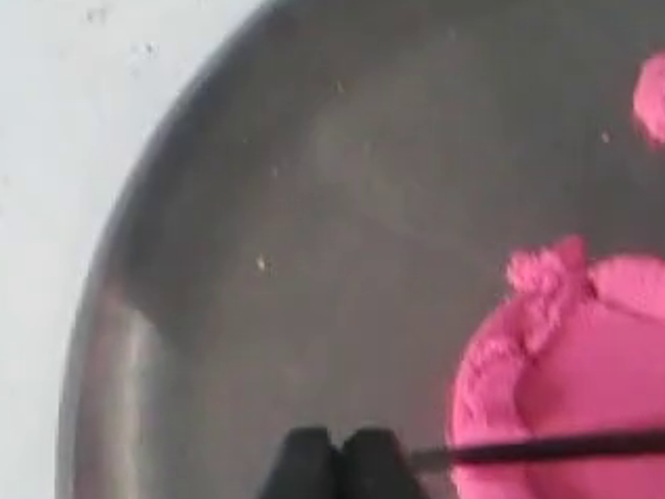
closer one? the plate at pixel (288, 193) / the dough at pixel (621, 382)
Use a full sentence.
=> Between the dough at pixel (621, 382) and the plate at pixel (288, 193), the nearer to the camera turns out to be the dough.
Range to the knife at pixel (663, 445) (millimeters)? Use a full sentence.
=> From the look of it, the knife at pixel (663, 445) is 193 mm from the camera.
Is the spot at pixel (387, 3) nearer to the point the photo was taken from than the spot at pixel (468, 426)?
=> No.
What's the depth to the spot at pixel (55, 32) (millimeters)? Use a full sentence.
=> The distance from the camera to the spot at pixel (55, 32) is 293 mm.
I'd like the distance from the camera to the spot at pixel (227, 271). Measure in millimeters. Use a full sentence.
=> The range from the camera to the spot at pixel (227, 271) is 242 mm.
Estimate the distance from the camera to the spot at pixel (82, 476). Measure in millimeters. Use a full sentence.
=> The z-distance from the camera to the spot at pixel (82, 476) is 225 mm.
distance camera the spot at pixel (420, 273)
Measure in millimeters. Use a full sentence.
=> The spot at pixel (420, 273) lies at roughly 233 mm from the camera.
